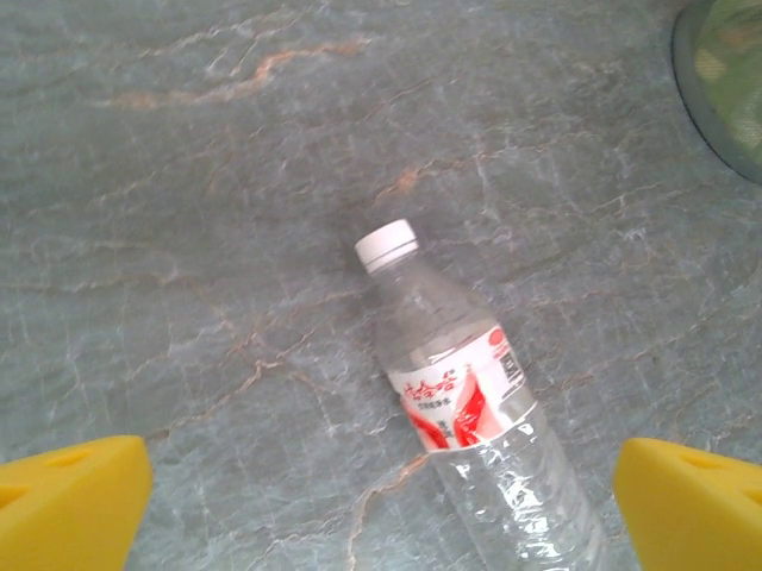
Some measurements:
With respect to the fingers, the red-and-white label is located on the right.
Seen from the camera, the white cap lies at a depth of 0.246 m.
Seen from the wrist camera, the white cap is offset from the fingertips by 0.006 m right.
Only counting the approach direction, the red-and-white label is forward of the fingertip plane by 0.112 m.
